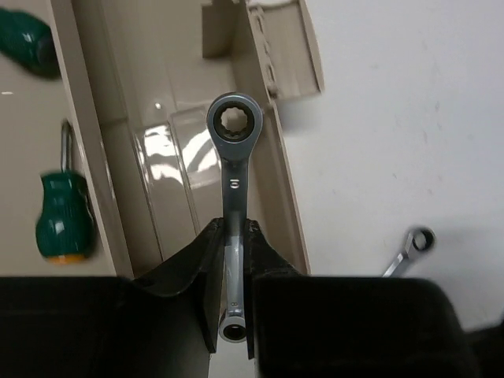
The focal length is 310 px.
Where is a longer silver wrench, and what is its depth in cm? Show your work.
Pixel: (233, 145)
Edge pixels: (235, 93), (235, 342)
Apparent size = 342 - 93 = 249 px
True size ≈ 10.8 cm
Depth = focal length × true size / apparent size = 310 × 10.8 / 249 = 13.4 cm
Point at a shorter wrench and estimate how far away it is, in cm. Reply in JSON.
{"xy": [420, 239], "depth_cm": 38.7}
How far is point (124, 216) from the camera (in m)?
0.35
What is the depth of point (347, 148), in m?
0.38
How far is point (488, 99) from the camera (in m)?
0.40
